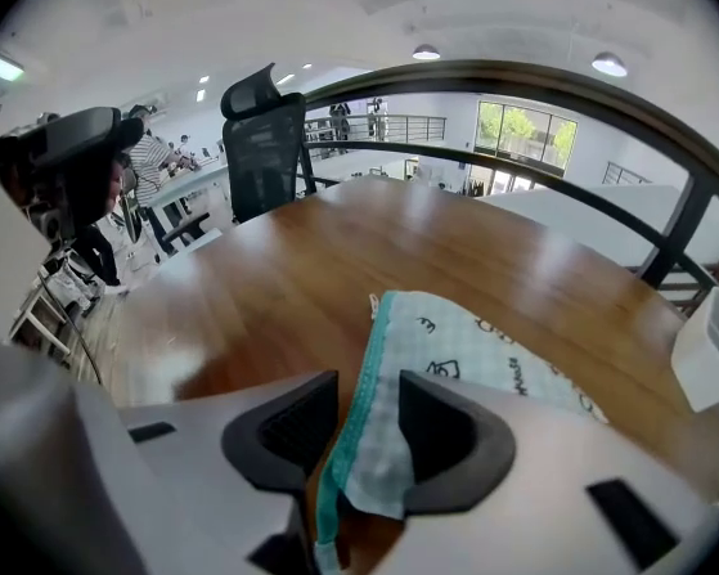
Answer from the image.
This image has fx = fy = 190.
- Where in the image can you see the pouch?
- (471, 349)
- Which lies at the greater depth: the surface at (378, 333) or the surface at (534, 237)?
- The surface at (534, 237).
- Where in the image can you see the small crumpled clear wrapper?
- There isn't a small crumpled clear wrapper in this view.
